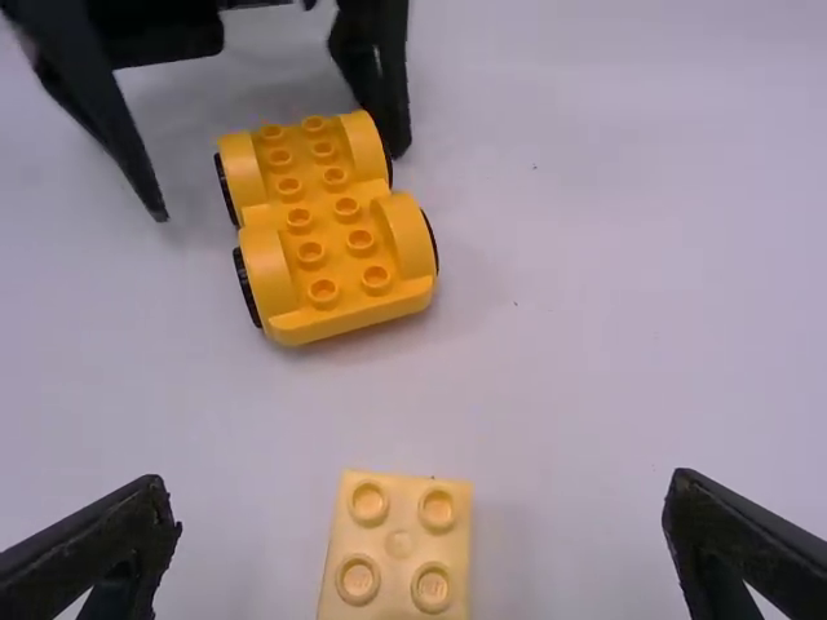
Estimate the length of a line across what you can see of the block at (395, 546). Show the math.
True size ≈ 3.1 cm
Endpoints: (328, 545), (469, 549)
Size in the image = √((469 - 328)² + (549 - 545)²) = 141 px
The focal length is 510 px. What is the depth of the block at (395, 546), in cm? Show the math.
Distance = focal length · true size / size in the image = 510 · 3.1 / 141 = 11.2 cm
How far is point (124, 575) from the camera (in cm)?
8.3
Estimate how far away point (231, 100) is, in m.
0.24
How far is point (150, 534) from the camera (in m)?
0.09
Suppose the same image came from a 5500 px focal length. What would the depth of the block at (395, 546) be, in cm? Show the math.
Distance = focal length · true size / size in the image = 5500 · 3.1 / 141 = 120.9 cm
